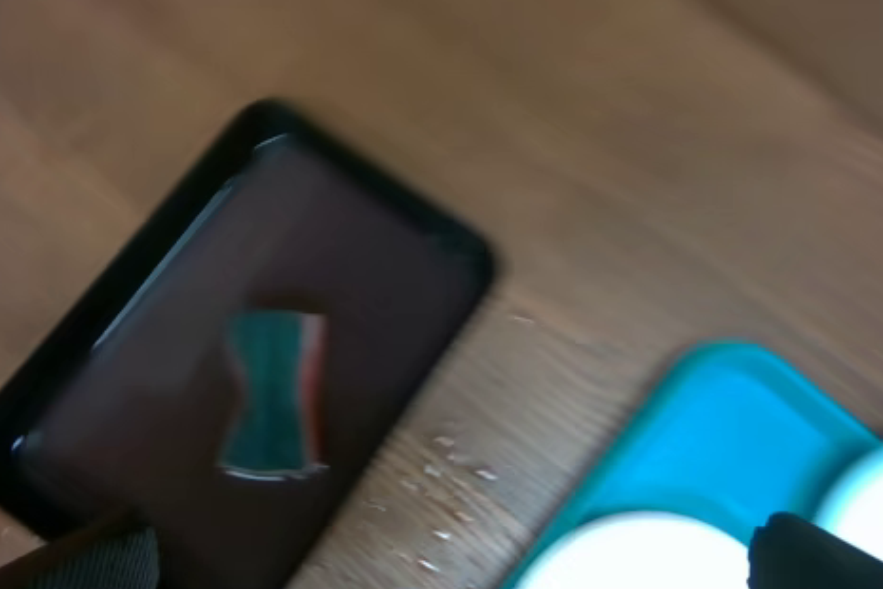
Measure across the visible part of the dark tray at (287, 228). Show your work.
True size ≈ 18.7 cm
Edges: (101, 276), (365, 465)
Size in pixels = √((365 − 101)² + (465 − 276)²) = 325 px
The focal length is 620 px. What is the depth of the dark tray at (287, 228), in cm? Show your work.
Depth = focal length × true size / size in pixels = 620 × 18.7 / 325 = 35.7 cm
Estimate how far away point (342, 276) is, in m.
0.39
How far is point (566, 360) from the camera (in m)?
0.40
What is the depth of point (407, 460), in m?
0.38
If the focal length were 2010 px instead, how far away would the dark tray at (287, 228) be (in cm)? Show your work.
Depth = focal length × true size / size in pixels = 2010 × 18.7 / 325 = 115.7 cm
